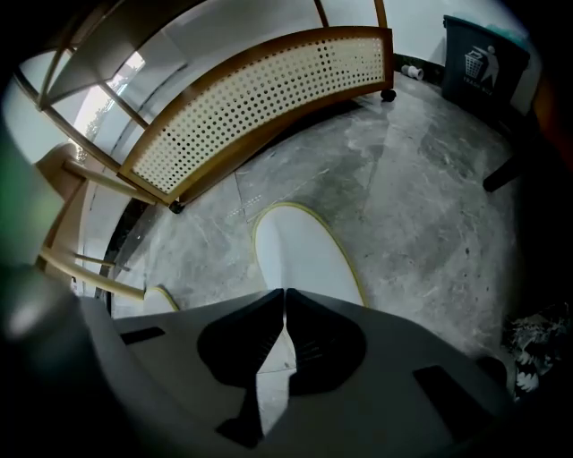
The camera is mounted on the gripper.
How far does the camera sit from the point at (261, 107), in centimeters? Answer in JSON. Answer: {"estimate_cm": 19.1}
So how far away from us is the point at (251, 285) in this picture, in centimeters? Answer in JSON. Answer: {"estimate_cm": 17.5}
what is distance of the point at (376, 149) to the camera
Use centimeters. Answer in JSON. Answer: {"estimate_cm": 19.2}
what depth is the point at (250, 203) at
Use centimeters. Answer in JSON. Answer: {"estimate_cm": 23.6}
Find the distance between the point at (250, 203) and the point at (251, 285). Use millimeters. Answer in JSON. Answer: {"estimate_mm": 138}
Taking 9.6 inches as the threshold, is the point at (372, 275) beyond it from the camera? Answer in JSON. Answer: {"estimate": false}
